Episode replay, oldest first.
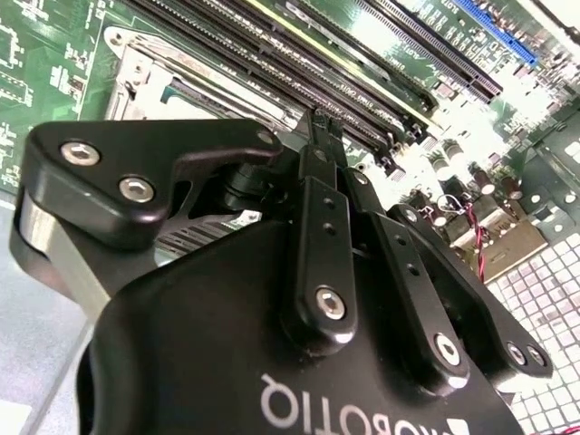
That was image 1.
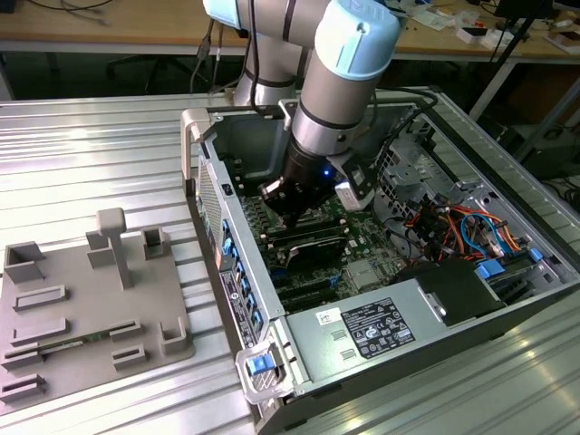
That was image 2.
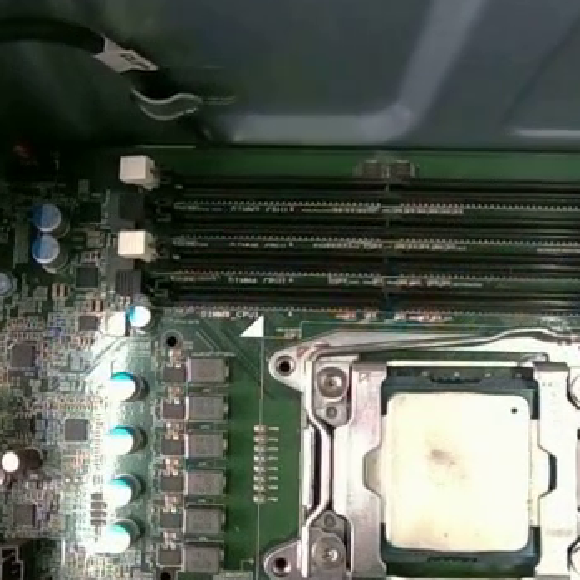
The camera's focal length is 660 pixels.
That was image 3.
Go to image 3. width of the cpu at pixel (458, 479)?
4.3 centimetres.

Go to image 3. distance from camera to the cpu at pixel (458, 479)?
17.5 centimetres.

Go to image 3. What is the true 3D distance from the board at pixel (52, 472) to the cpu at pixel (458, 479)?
11.2 centimetres.

